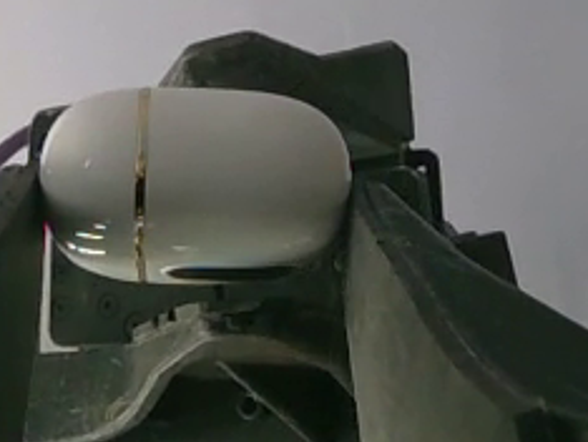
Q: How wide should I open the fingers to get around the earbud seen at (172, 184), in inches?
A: Approx. 1.1 in.
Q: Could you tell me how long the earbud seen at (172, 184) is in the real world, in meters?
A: Approx. 0.043 m.
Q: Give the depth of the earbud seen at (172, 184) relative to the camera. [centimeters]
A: Approx. 13.5 cm.
